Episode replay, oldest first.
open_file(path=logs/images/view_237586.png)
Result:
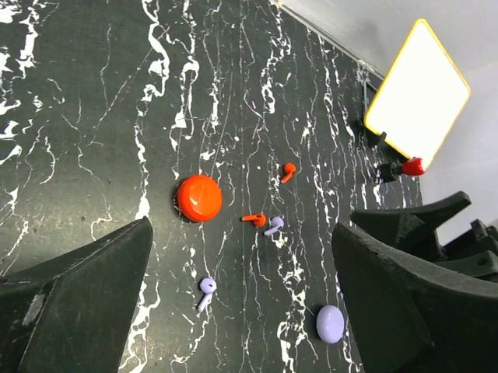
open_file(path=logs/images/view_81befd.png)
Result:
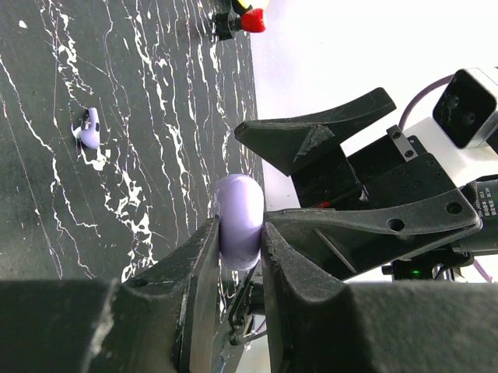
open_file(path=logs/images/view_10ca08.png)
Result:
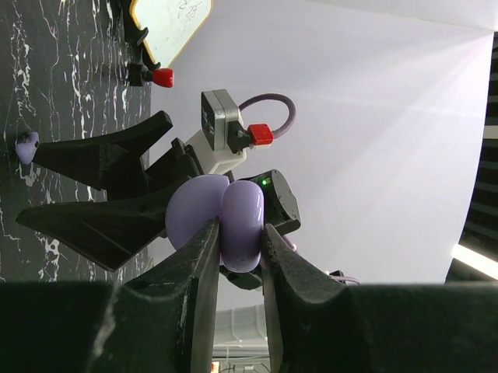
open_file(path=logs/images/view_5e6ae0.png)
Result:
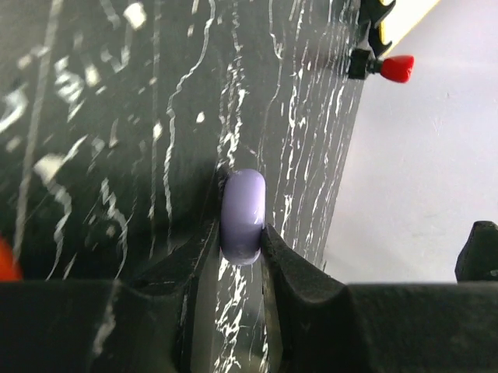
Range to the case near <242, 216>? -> 13.5 cm
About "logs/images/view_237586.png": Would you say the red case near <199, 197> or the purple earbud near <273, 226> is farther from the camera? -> the purple earbud
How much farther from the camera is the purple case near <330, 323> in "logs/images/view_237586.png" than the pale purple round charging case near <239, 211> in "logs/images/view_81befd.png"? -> 27.8 cm
